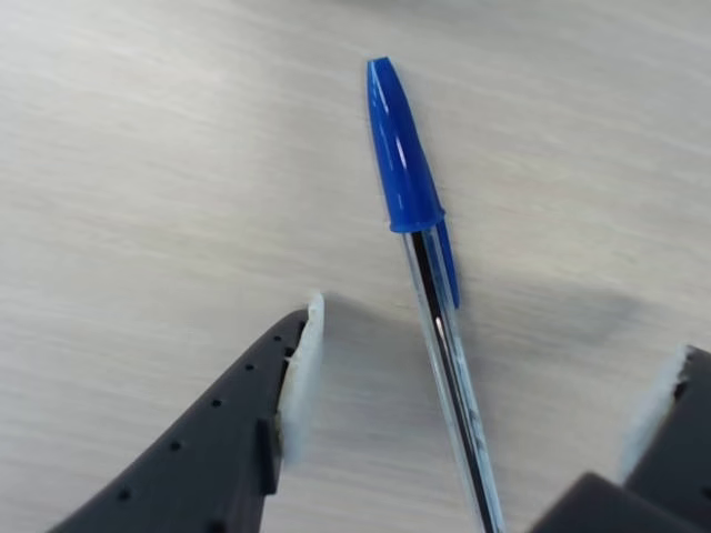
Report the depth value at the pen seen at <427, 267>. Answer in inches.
4.2
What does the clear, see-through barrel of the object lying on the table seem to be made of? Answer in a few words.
Clear plastic
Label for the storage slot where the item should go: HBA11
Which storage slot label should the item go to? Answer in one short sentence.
The item should go to slot HBA11.
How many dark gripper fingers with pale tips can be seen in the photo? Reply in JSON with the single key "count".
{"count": 2}
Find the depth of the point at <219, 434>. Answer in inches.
2.7
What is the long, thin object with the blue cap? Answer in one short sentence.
It is a ballpoint pen.
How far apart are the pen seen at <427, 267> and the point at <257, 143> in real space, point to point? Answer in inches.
2.2
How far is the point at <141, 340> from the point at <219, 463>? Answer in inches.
2.6
